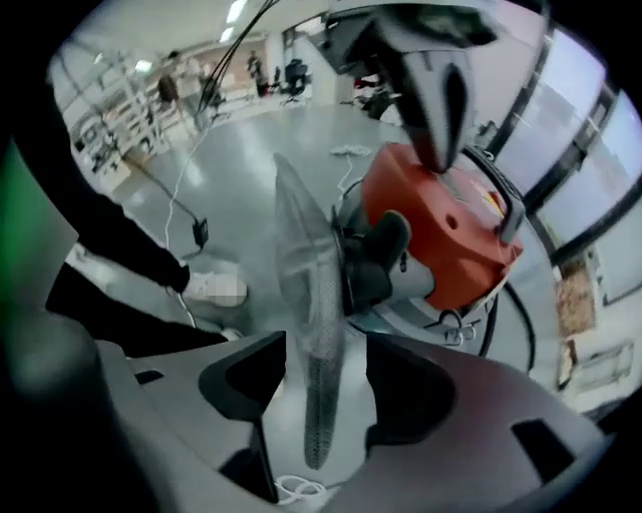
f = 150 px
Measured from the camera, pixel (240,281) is 0.502m away.
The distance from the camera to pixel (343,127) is 1.197m.
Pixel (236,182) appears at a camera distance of 0.772m.
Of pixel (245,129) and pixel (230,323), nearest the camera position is pixel (230,323).
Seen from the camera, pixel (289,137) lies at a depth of 1.042m.
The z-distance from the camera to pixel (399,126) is 1.468m.
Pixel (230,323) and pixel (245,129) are 1.777m apart.
